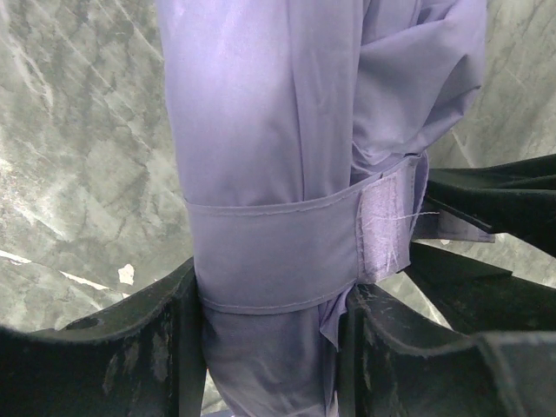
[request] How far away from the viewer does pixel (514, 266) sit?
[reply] 19.0cm.
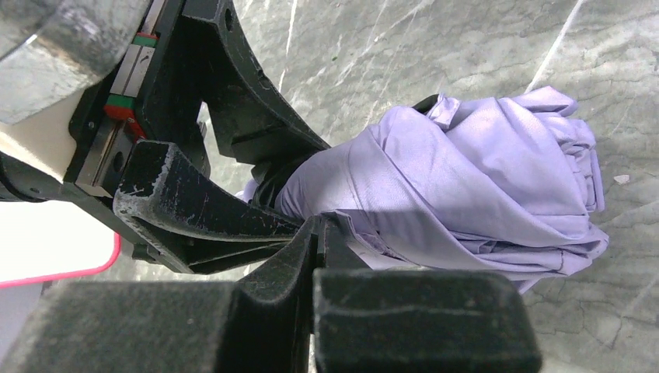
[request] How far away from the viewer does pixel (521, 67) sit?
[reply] 15.8cm.
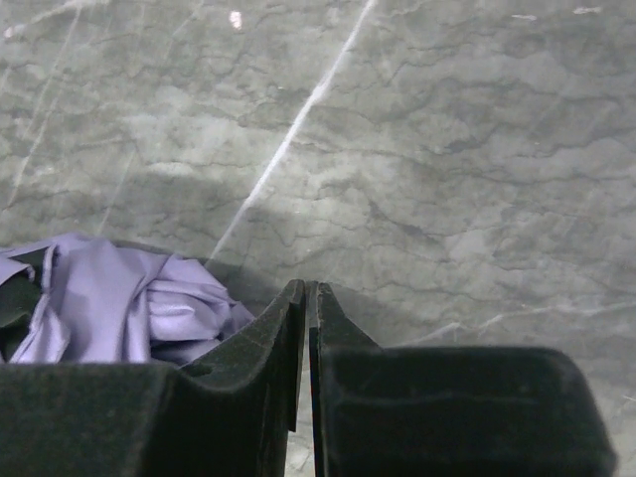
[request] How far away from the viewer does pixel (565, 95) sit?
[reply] 12.7cm.
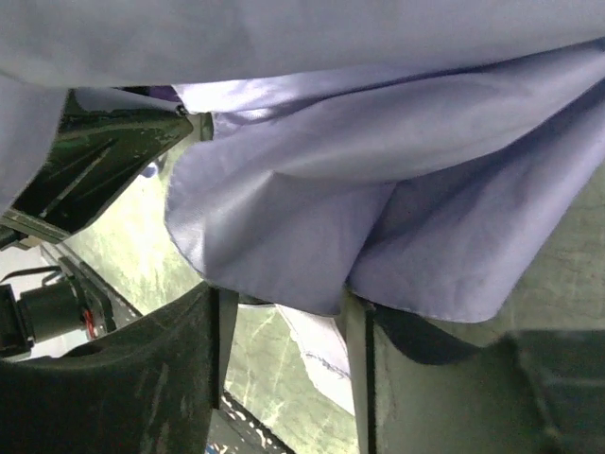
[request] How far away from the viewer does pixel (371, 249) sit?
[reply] 11.5cm.
